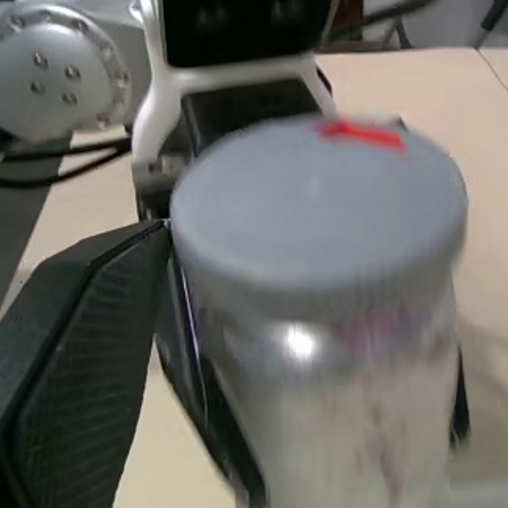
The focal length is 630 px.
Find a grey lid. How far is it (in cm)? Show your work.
Location: (305, 220)
Opposite edges: (170, 210), (464, 226)
Apparent span = √((464 - 170)² + (226 - 210)²) = 294 px
True span ≈ 4.5 cm
Distance from the camera = focal length · true span / apparent span = 630 · 4.5 / 294 = 9.6 cm
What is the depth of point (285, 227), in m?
0.088
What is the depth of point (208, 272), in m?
0.087
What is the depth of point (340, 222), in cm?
8.8
